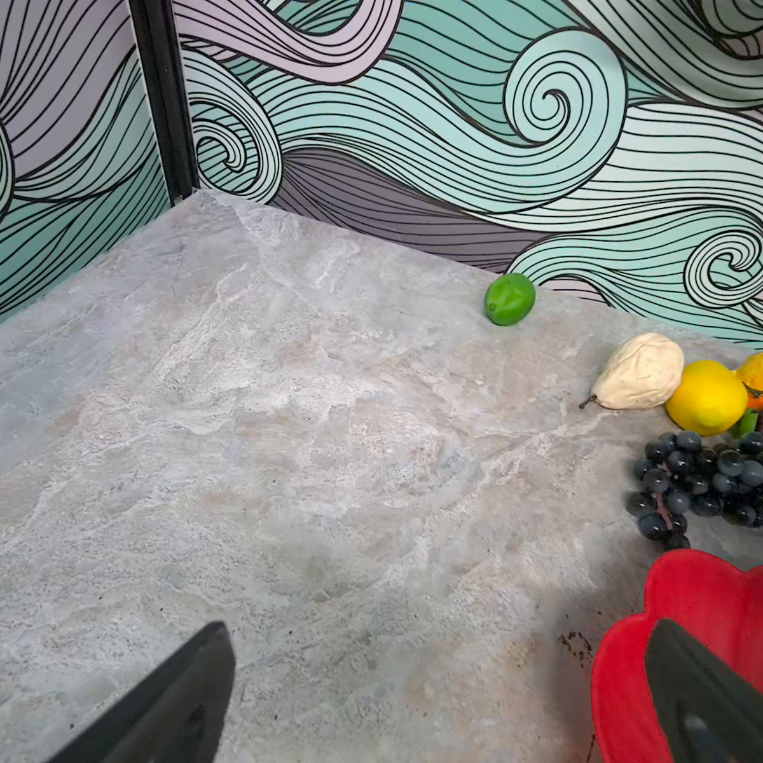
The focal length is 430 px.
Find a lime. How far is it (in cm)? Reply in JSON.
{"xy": [509, 299], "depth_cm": 47.7}
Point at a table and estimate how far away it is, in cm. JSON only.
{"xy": [234, 430], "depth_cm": 32.7}
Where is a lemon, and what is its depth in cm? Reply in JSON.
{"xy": [706, 397], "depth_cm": 42.0}
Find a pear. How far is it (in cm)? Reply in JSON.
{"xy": [640, 371], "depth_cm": 41.9}
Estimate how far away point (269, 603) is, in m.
0.253
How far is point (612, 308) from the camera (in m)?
0.581
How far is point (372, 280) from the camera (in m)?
0.500
